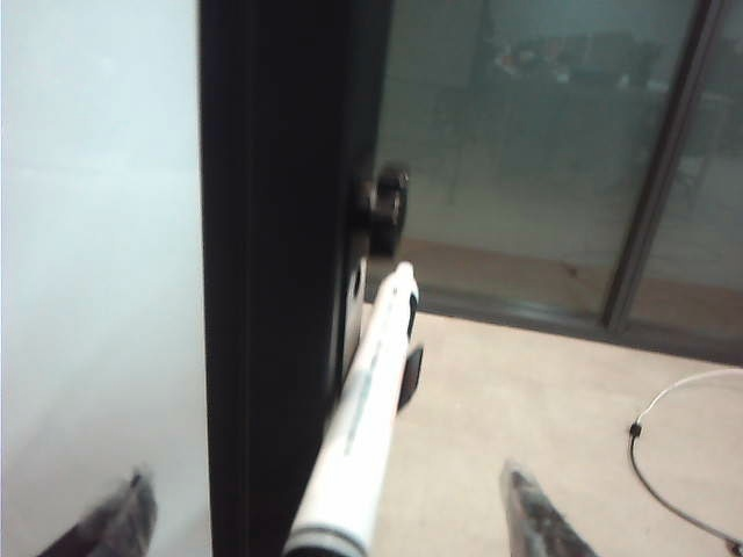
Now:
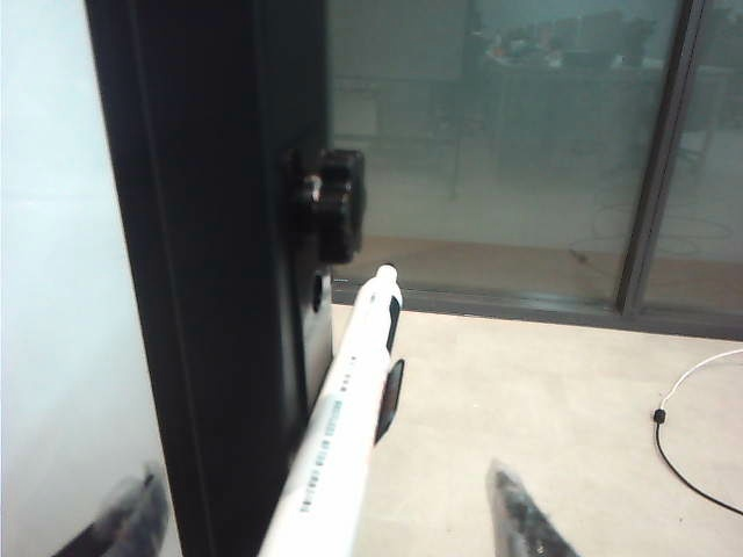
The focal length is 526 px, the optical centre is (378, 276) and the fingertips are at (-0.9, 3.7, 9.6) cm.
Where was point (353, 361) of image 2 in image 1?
[379, 344]
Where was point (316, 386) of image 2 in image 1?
[347, 363]
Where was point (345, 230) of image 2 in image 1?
[393, 233]
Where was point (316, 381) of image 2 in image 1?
[348, 358]
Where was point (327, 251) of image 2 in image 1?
[375, 248]
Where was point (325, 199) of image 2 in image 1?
[380, 208]
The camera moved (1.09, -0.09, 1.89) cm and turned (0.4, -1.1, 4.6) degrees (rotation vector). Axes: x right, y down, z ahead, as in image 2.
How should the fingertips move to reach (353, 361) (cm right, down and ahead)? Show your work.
Match in image 1: (379, 344)
Lens distortion: small
Without the rotation = (379, 344) rotated by (-0.4, 1.1, -4.6) degrees = (395, 347)
Shift in x = 395 - 353 = 42 px
Pixels from centre = 395 - 378 = 17 px
Depth = (focal length * move right - pixels from centre * move ahead) / shift = (526 * 1.09 - 17 * 1.89) / 42 = (573.34 - 32.13) / 42 = 541.21 / 42 = 12.9 cm
Right of the camera = (x - centre x) * depth / focal length = (353 - 378) * 12.9 / 526 = -0.6 cm
Down from the camera = (y - centre y) * depth / focal length = (361 - 276) * 12.9 / 526 = 2.1 cm
From the fingertips = (right, down, depth) - fingertips = (-0.6, 2.1, 12.9) - (-0.9, 3.7, 9.6) = (0.3, -1.6, 3.3) cm
If I closed now, would that point be between the fingertips? no
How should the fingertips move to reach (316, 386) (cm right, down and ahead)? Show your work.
Match in image 1: (347, 363)
Lens distortion: small
Without the rotation = (347, 363) rotated by (-0.4, 1.1, -4.6) degrees = (364, 369)
Shift in x = 364 - 316 = 48 px
Pixels from centre = 364 - 378 = -14 px
Depth = (focal length * move right - pixels from centre * move ahead) / shift = (526 * 1.09 - (-14) * 1.89) / 48 = (573.34 - (-26.46)) / 48 = 599.8 / 48 = 12.5 cm
Right of the camera = (x - centre x) * depth / focal length = (316 - 378) * 12.5 / 526 = -1.5 cm
Down from the camera = (y - centre y) * depth / focal length = (386 - 276) * 12.5 / 526 = 2.6 cm
From the fingertips = (right, down, depth) - fingertips = (-1.5, 2.6, 12.5) - (-0.9, 3.7, 9.6) = (-0.6, -1.1, 2.9) cm
If I closed now, would that point be between the fingertips? no
